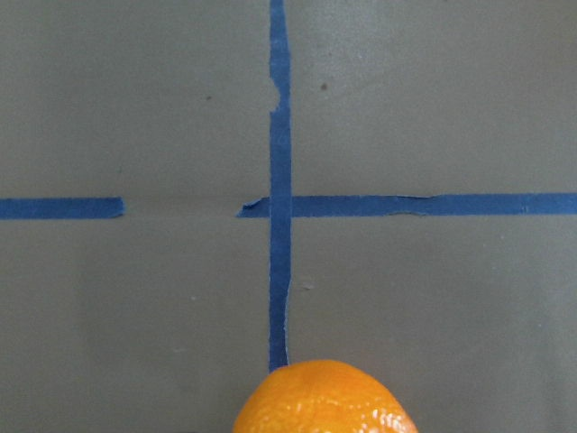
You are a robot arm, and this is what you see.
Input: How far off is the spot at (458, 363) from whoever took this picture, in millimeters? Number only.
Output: 187
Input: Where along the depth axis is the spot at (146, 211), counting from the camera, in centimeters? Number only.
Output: 19.3
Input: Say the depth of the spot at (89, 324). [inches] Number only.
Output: 7.4
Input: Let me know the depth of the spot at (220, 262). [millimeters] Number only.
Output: 191
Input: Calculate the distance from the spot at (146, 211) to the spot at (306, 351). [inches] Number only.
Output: 3.8
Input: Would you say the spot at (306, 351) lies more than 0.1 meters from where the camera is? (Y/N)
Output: Y.
